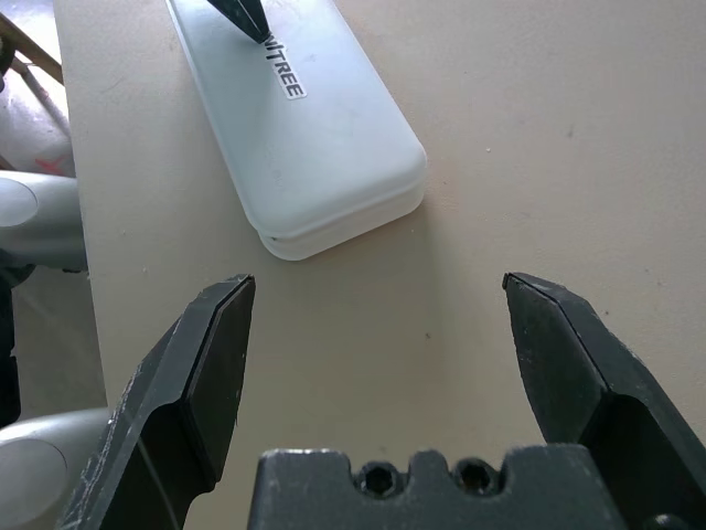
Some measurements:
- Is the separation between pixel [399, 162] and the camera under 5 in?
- No
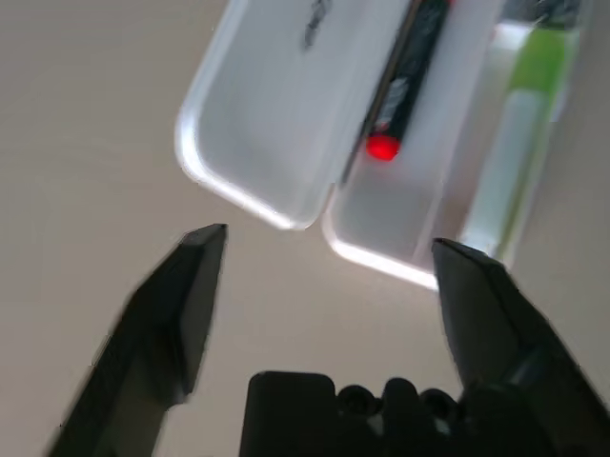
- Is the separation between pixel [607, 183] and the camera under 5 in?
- No
